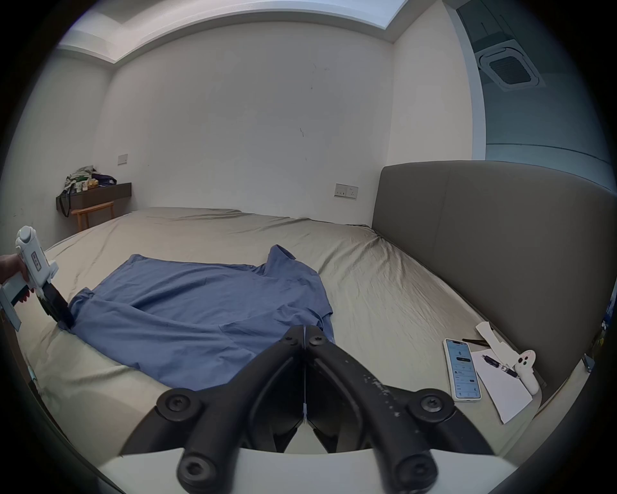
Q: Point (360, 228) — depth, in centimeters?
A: The depth is 130.4cm.
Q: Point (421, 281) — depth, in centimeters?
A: The depth is 60.6cm.
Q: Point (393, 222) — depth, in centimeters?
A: The depth is 103.9cm.
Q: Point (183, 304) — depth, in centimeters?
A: The depth is 33.7cm.
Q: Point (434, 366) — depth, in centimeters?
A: The depth is 25.2cm.
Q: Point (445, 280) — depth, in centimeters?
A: The depth is 58.1cm.
